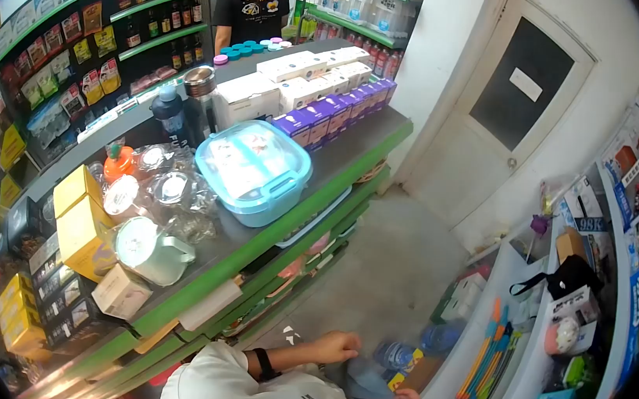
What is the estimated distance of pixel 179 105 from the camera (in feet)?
1.21

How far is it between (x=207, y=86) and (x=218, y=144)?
117 mm

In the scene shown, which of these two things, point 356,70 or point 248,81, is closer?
point 248,81

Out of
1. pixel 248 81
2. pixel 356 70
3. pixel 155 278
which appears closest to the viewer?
pixel 155 278

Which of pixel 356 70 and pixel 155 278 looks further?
pixel 356 70

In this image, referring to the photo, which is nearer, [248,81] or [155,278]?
[155,278]

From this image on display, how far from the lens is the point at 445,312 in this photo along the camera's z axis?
4.181ft

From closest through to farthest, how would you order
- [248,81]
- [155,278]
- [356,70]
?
[155,278] → [248,81] → [356,70]

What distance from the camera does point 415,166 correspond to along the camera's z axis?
1.71 m

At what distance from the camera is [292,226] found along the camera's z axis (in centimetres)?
48.7

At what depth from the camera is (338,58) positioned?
1.936 feet

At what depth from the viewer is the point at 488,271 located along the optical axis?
122.4 centimetres

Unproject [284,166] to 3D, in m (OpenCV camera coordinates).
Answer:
(-0.057, -0.052, 0.380)

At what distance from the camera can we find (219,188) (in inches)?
13.70

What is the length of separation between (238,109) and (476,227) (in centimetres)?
175.8

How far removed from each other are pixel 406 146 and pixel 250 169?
1494 millimetres

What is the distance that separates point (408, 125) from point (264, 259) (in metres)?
0.56

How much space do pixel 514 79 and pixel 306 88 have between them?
50.42 inches

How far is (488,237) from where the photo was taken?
1.45 m

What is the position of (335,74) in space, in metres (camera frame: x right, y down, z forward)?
(0.042, -0.315, 0.548)

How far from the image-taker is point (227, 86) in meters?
0.43

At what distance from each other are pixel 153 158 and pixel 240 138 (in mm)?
167

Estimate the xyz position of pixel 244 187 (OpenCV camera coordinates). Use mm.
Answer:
(-113, -18, 350)
